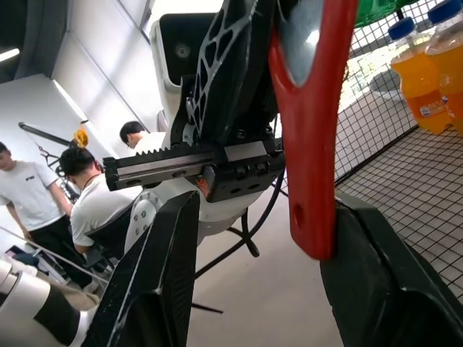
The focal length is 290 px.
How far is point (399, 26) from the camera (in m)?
0.341
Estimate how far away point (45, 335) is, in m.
0.264
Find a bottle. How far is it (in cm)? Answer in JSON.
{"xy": [410, 61], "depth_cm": 34.6}
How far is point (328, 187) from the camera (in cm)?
6.6
